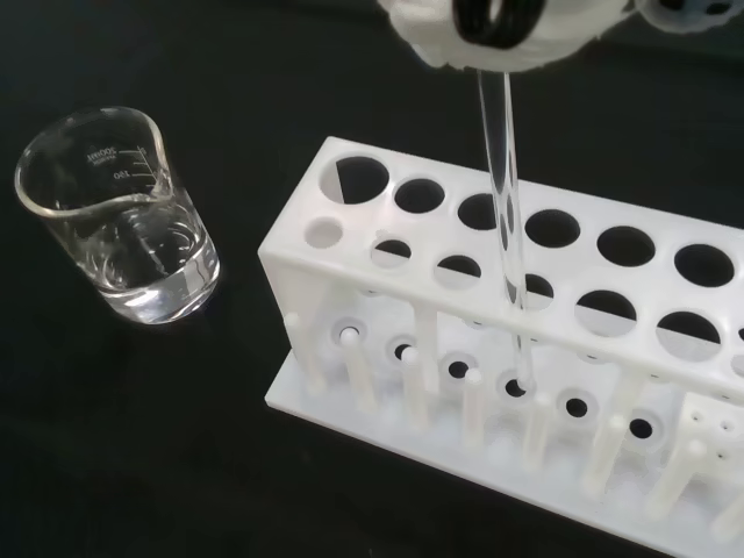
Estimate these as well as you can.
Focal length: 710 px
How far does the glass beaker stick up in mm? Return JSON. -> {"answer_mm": 96}
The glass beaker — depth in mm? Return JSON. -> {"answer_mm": 372}
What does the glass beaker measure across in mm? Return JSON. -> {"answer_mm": 61}
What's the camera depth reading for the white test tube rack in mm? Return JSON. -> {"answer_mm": 274}
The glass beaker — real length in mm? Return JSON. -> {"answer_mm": 114}
